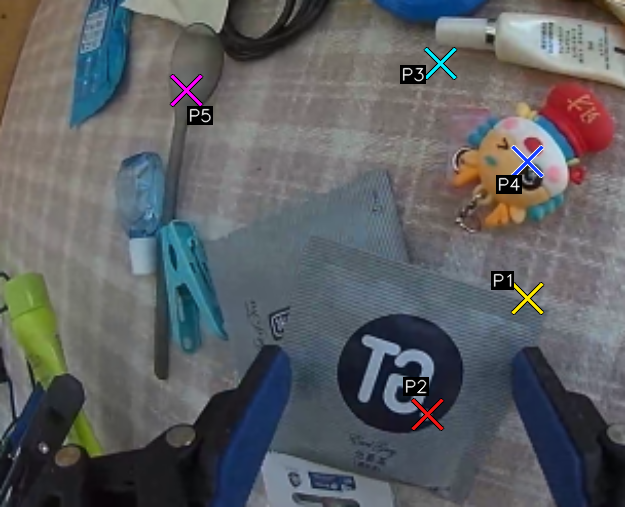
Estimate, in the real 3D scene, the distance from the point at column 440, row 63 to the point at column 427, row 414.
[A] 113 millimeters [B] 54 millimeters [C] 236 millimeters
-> [A] 113 millimeters
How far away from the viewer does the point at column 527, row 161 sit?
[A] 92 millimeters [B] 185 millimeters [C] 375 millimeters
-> [A] 92 millimeters
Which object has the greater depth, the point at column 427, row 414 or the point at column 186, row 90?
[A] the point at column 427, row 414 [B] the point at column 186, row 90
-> [B] the point at column 186, row 90
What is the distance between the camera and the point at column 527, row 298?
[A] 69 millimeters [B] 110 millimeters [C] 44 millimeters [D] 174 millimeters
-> [B] 110 millimeters
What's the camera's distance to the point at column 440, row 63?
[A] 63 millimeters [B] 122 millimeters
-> [B] 122 millimeters
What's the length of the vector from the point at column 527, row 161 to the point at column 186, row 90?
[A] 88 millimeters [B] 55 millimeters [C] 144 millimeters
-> [C] 144 millimeters
